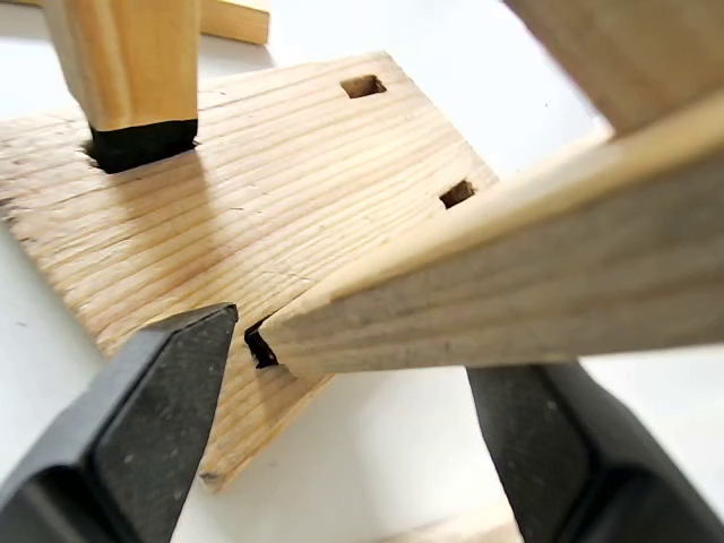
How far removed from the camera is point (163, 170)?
0.12 m

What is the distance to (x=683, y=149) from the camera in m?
0.03

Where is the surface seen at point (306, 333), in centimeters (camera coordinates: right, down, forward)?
(-1.4, 1.1, 9.3)

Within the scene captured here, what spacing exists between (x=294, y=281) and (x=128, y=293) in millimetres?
50

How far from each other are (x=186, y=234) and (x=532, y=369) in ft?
0.36

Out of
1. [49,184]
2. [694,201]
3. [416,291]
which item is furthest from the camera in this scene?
[49,184]

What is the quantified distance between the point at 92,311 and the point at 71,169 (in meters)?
0.05

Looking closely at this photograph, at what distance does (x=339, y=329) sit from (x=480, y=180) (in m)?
0.15

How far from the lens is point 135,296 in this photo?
0.10 metres

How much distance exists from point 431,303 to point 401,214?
0.348 feet

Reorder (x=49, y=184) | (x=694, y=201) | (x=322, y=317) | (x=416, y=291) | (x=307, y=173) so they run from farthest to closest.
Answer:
1. (x=307, y=173)
2. (x=49, y=184)
3. (x=322, y=317)
4. (x=416, y=291)
5. (x=694, y=201)

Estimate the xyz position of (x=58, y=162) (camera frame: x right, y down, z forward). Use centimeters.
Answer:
(-9.6, -4.2, 11.0)

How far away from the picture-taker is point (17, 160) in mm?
105

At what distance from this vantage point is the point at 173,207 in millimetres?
119

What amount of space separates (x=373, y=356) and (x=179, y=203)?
3.54 inches

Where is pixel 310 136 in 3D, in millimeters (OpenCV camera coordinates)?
(-21, -72, 159)

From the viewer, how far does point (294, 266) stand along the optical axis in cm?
12.6

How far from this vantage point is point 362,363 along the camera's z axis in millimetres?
87

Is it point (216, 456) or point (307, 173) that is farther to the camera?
point (307, 173)

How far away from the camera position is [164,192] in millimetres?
120

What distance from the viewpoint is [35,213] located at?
101 mm

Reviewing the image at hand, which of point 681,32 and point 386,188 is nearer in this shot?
point 681,32
